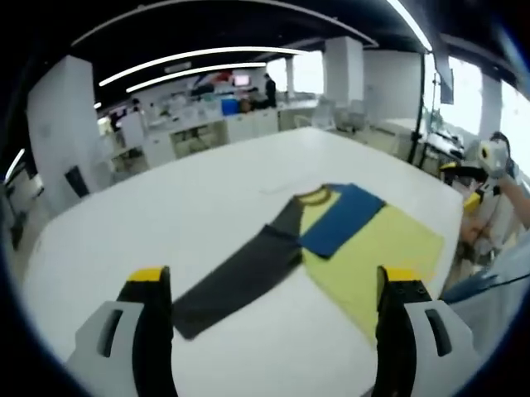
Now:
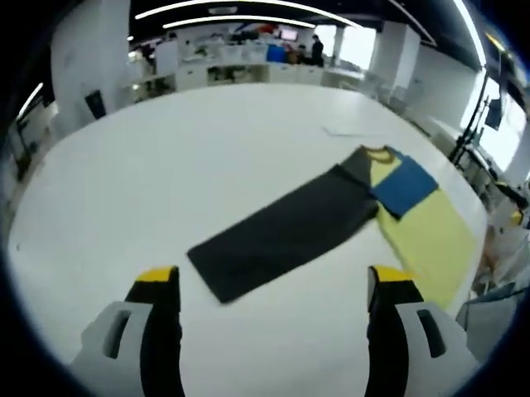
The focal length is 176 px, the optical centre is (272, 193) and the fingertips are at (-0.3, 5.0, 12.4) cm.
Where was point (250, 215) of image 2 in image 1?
[201, 281]
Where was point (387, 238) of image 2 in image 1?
[314, 279]
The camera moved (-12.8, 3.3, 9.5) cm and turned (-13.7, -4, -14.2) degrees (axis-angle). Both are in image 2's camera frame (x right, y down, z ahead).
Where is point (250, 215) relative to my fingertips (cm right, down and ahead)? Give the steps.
Same point in image 1: (201, 281)
Lens distortion: too large to triangulate
Estimated depth: about 25.9 cm
Right of the camera = (x - centre x) * depth / focal length = (250 - 272) * 25.9 / 176 = -3.2 cm
Down from the camera = (y - centre y) * depth / focal length = (215 - 193) * 25.9 / 176 = 3.2 cm
Offset = (right, down, depth) - fingertips = (-3.2, 3.2, 25.9) - (-0.3, 5.0, 12.4) = (-2.9, -1.8, 13.5) cm
Between the fingers? no
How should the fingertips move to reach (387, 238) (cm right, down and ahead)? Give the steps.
Same point in image 1: (314, 279)
Lens distortion: too large to triangulate
Estimated depth: about 24.7 cm
Right of the camera: about 19.6 cm
Down from the camera: about 7.7 cm
Offset = (right, down, depth) - fingertips = (19.6, 7.7, 24.7) - (-0.3, 5.0, 12.4) = (19.9, 2.7, 12.3) cm
Between the fingers? no
